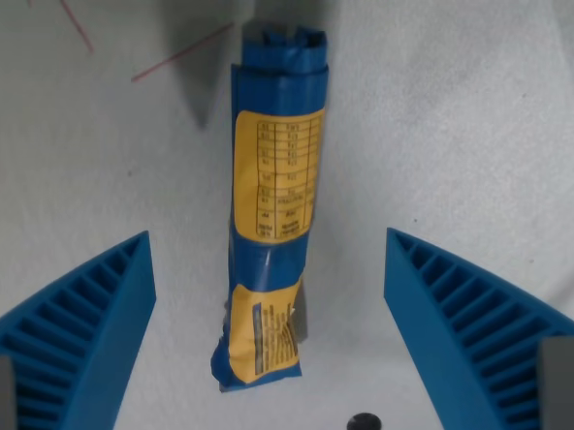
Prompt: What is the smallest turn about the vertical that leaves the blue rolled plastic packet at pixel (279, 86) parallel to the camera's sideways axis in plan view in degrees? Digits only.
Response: 87

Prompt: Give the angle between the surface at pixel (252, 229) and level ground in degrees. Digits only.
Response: 30

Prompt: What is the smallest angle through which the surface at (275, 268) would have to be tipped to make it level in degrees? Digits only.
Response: 12

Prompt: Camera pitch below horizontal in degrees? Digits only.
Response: 67

